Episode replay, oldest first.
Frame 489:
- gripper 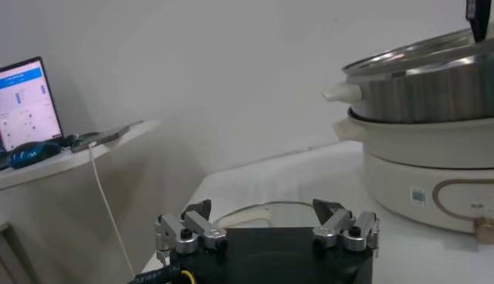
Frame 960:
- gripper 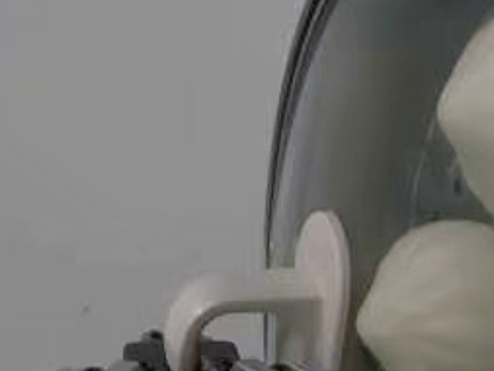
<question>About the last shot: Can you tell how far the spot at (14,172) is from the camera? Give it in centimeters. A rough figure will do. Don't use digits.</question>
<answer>forty-seven centimetres</answer>
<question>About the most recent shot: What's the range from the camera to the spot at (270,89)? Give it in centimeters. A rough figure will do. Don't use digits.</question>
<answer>fifty centimetres</answer>
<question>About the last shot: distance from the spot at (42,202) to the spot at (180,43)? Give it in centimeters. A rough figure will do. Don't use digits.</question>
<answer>sixteen centimetres</answer>
